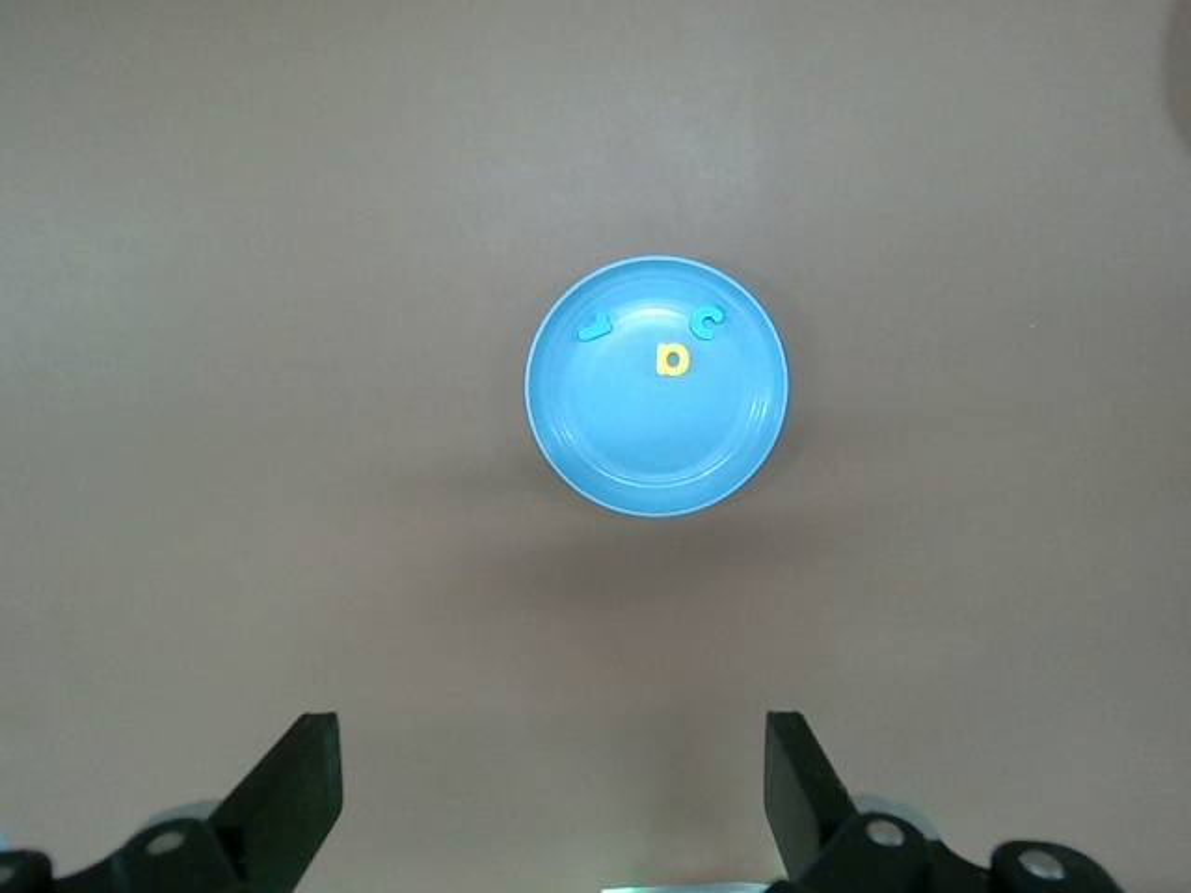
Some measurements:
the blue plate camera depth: 55.9cm
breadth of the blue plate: 19.7cm
